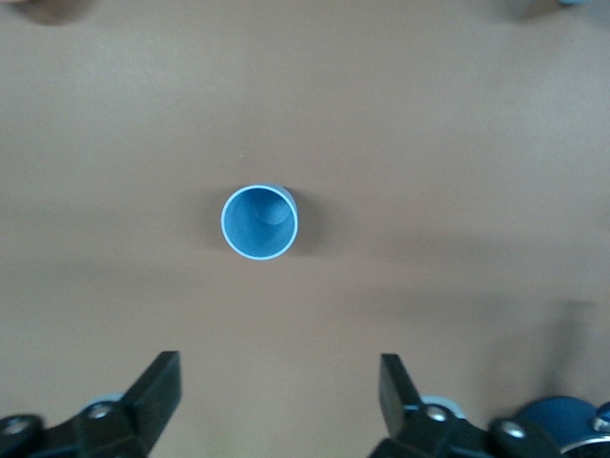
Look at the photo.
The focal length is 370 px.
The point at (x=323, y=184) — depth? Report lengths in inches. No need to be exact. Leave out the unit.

19

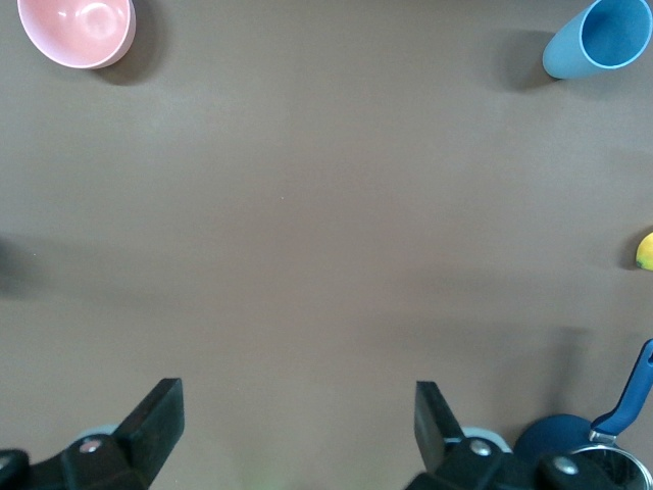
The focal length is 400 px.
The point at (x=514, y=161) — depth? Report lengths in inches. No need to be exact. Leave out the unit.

22

